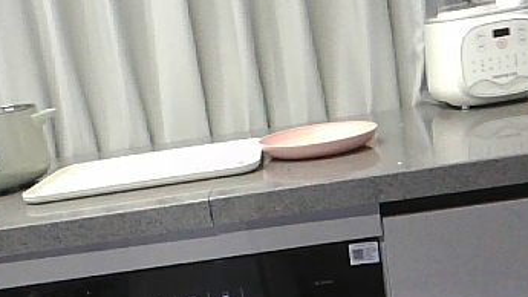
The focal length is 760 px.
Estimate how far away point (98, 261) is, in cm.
106.1
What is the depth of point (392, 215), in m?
1.030
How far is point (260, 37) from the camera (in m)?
1.604
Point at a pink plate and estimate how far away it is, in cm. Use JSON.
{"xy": [328, 144], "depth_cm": 115.4}
